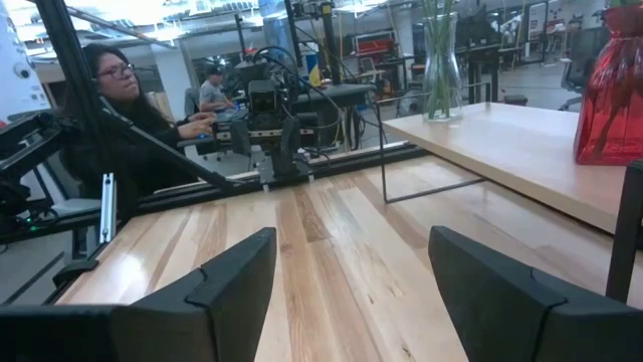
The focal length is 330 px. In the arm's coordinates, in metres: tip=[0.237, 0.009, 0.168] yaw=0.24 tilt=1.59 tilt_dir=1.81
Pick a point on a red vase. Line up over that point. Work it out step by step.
Red vase: pixel (608, 144)
Spot straight below the gripper: below the image
Error right in the image ≈ 0.200 m
Error up in the image ≈ 0.140 m
Image right, in the arm's axes = (cos(yaw), sin(yaw)) = (cos(0.24), sin(0.24)) = (0.971, 0.238)
Image up, in the arm's axes = (-sin(yaw), cos(yaw)) = (-0.238, 0.971)
Move = error right * image right + error up * image up = 0.200 * (0.971, 0.238) + 0.140 * (-0.238, 0.971) = (0.161, 0.184) m
Goal = tip + move = (0.237, 0.009) + (0.161, 0.184) = (0.398, 0.193) m
Distance to move = sqrt(0.161^2 + 0.184^2) = 0.244 m
Lined up before moving (within 0.02 m)? 0.244 >= 0.02, so no
